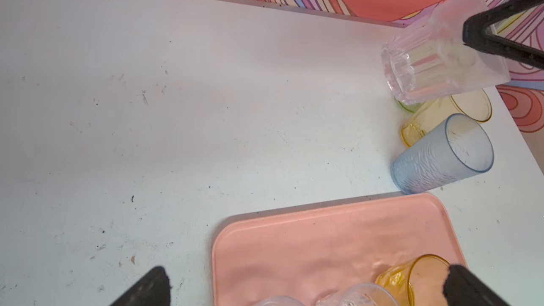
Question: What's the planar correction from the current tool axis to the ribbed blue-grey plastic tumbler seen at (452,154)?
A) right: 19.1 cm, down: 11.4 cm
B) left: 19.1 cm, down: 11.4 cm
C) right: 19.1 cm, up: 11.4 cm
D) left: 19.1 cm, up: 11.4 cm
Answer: A)

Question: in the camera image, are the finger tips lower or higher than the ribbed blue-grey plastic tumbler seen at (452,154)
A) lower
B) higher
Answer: A)

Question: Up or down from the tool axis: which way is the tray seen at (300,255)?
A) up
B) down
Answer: B)

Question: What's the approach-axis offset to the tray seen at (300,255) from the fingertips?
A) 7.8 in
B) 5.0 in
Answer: A)

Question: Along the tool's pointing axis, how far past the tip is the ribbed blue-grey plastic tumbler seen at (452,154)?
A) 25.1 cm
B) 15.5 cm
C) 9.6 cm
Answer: A)

